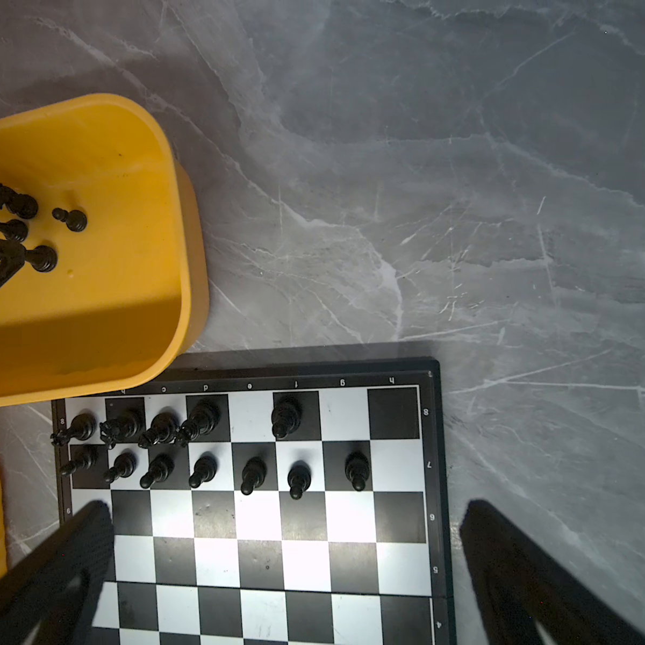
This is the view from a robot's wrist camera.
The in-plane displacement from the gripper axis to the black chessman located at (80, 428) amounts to 144 mm left and 100 mm down.
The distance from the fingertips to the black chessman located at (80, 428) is 222 mm.
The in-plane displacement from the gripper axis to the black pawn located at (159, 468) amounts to 85 mm left and 118 mm down.
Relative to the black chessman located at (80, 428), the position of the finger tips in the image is lower.
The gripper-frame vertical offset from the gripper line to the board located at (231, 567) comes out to 177 mm down.
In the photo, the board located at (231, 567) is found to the left of the gripper.
